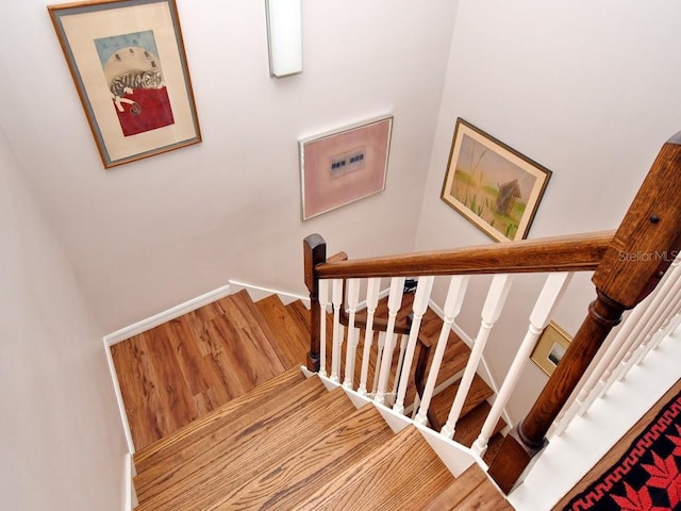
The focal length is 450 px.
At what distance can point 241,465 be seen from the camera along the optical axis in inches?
80.1

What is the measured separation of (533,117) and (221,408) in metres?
2.61

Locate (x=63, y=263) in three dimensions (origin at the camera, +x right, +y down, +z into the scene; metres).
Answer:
(-1.42, 0.04, 2.33)

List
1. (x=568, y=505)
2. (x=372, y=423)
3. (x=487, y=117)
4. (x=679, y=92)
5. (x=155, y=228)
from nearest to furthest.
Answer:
(x=568, y=505) → (x=372, y=423) → (x=679, y=92) → (x=155, y=228) → (x=487, y=117)

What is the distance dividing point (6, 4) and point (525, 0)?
2628 mm

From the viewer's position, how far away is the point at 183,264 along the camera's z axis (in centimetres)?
303

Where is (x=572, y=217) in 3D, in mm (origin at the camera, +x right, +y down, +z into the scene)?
(1479, -240, 2893)

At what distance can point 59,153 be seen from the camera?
2.20 m

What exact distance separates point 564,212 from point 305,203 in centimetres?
175

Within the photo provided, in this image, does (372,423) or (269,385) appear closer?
(372,423)

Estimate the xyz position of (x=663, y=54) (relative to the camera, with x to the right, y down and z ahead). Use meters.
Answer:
(1.55, -0.96, 2.18)

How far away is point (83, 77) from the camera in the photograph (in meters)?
2.08

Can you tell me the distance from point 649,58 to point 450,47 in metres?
1.39

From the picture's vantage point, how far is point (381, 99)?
126 inches

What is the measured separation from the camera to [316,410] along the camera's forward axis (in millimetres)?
2129

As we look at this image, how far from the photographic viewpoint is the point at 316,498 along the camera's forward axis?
54.4 inches

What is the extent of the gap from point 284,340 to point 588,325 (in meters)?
2.70

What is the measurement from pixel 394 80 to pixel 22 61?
2155 mm

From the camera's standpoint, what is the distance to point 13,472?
983 millimetres

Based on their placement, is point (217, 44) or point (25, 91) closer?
point (25, 91)

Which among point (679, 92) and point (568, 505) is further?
point (679, 92)

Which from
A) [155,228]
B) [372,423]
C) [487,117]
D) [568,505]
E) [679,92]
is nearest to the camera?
[568,505]

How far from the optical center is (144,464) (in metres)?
2.35
